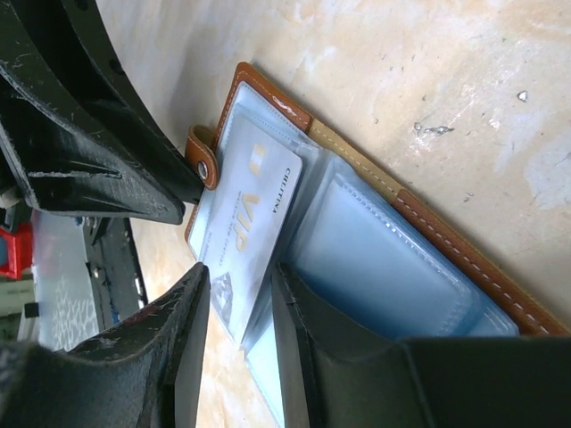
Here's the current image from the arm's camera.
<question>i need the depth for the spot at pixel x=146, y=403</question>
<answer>Roughly 0.059 metres from the viewpoint.</answer>
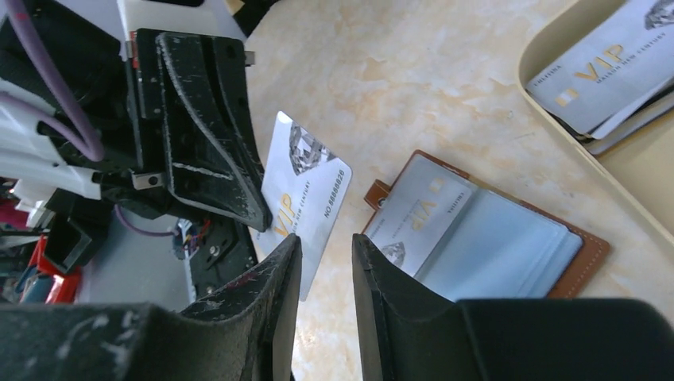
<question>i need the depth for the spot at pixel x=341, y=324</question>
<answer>Roughly 0.306 metres from the viewpoint.</answer>
